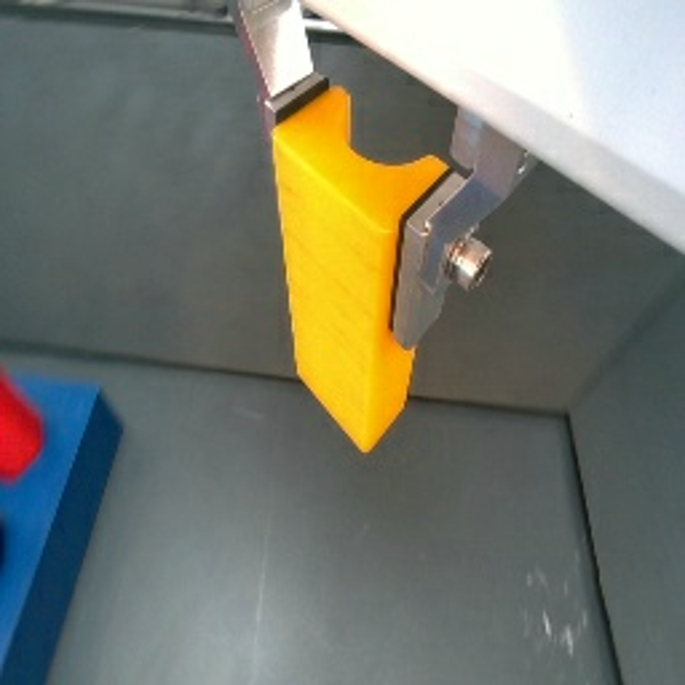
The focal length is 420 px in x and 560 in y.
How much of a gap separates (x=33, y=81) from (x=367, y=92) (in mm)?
269

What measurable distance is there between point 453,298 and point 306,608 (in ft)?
0.709

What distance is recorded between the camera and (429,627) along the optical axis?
0.297 m

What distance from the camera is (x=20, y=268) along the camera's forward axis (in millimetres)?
364

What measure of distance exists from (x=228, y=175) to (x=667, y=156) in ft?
1.056

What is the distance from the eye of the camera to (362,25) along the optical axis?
95mm

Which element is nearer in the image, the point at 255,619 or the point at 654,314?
the point at 255,619

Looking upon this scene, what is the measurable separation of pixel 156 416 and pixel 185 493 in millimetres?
62

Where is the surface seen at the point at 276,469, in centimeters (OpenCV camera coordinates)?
(-4.7, 7.9, 34.4)

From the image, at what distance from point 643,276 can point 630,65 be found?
0.348 meters

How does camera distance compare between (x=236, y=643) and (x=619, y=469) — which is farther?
(x=619, y=469)

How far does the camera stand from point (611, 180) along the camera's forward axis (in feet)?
0.224

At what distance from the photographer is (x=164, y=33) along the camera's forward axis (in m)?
0.324

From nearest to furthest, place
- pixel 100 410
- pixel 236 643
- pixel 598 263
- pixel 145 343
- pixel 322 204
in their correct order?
pixel 322 204, pixel 236 643, pixel 100 410, pixel 598 263, pixel 145 343

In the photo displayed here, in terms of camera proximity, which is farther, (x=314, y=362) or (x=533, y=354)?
(x=533, y=354)

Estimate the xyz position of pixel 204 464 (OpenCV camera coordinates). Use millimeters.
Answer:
(-107, 75, 344)

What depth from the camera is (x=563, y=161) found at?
73 mm

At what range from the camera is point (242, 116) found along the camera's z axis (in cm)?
33.2

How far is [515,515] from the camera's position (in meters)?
0.334

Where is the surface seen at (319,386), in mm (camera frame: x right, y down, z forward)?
(-7, 15, 187)

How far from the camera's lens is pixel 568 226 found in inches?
13.16

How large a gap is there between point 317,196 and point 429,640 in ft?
0.875

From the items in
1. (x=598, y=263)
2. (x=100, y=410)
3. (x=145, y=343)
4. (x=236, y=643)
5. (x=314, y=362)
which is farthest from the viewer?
(x=145, y=343)
